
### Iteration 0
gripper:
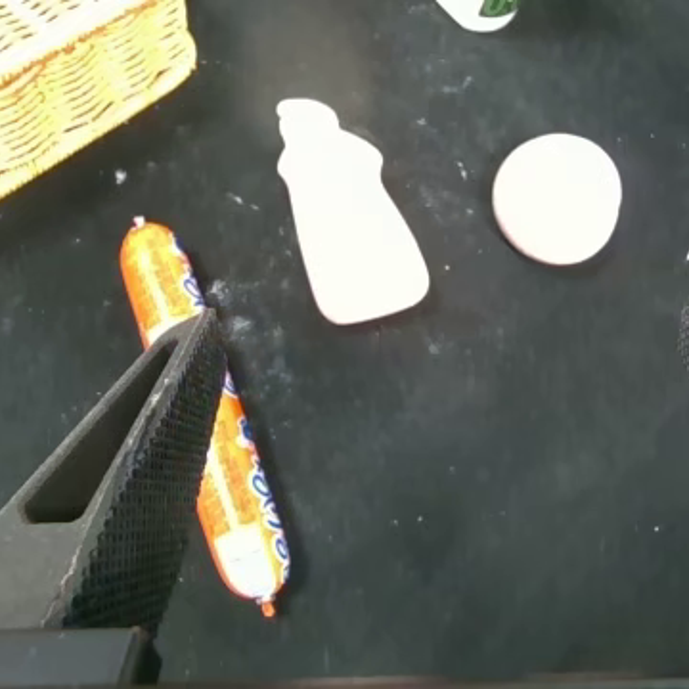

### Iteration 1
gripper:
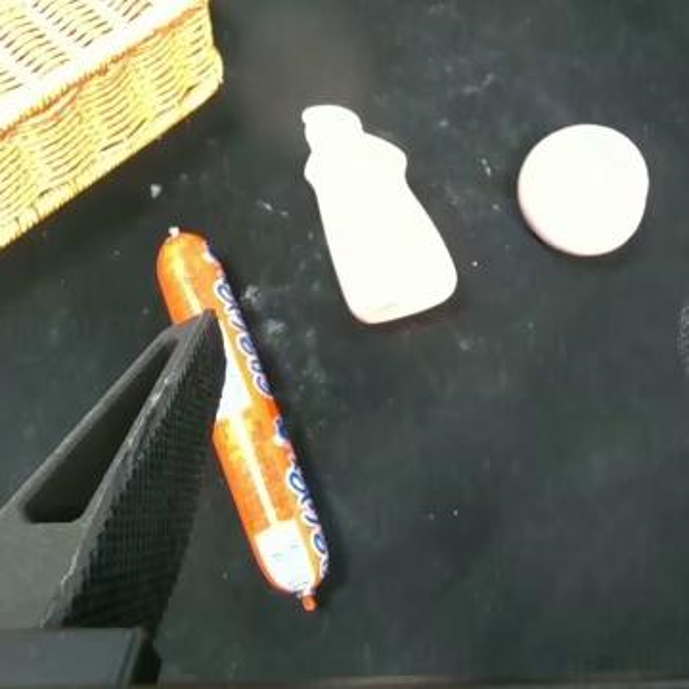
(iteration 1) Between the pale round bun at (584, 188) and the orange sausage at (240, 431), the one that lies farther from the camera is the pale round bun.
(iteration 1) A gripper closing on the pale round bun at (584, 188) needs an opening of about 7 centimetres.
